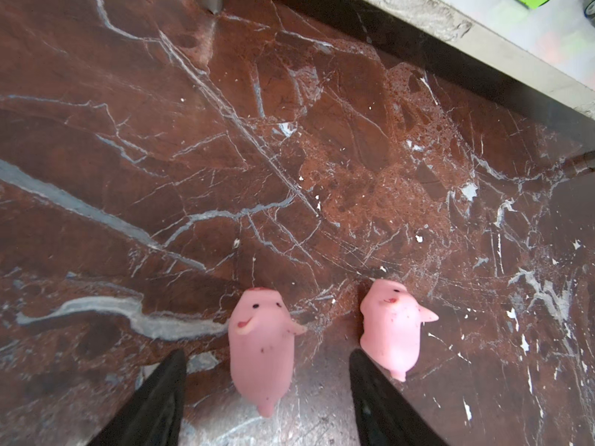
Q1. Which way is the pig at (392, 312) from the fingertips, left or right, and how far? Report lengths in metres.
A1. About 0.068m to the right.

Q2. What distance along the pointing axis separates the jaws from the pig at (392, 312)? Report lengths in metres.
A2. About 0.040m.

